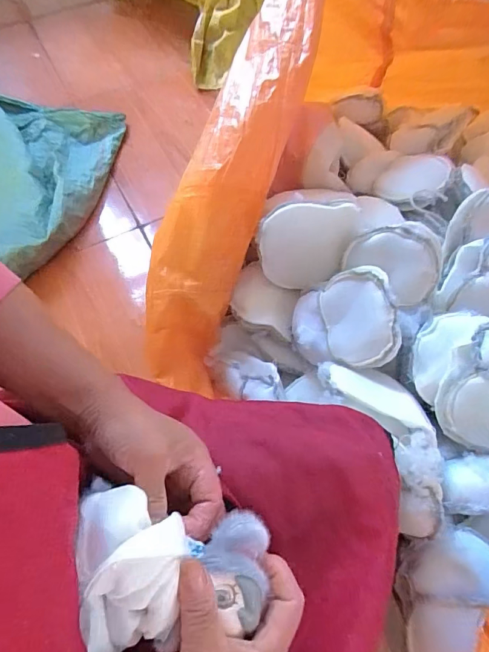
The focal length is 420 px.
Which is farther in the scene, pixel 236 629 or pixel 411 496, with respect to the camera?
pixel 411 496

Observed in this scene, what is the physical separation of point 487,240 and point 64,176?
39.26 inches

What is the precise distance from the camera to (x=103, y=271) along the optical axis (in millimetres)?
1052

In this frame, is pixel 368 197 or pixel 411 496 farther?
pixel 368 197

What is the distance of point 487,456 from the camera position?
0.546 meters

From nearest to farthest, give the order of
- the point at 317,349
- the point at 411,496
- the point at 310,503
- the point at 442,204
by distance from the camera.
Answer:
the point at 310,503 < the point at 411,496 < the point at 317,349 < the point at 442,204

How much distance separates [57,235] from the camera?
40.39 inches

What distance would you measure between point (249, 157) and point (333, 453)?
0.419 m

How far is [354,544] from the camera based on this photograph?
35.8 cm

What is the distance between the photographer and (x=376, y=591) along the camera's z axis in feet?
1.102

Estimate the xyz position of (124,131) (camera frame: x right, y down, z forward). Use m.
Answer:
(-0.360, -0.583, 1.267)

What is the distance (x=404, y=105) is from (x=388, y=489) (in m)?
0.914

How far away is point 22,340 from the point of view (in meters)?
0.319

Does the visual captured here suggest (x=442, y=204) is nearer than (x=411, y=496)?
No

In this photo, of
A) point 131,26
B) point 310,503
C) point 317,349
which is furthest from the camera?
point 131,26

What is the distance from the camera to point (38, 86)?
144.8 cm

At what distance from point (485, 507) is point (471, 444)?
0.257ft

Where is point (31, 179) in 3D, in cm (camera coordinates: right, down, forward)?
(-56.7, -39.0, 112.2)

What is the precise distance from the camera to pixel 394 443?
0.471 metres

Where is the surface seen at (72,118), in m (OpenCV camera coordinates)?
(-0.496, -0.599, 1.221)

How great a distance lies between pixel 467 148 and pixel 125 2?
4.551 ft

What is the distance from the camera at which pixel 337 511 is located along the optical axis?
0.374 m

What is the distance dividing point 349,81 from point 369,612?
957 mm
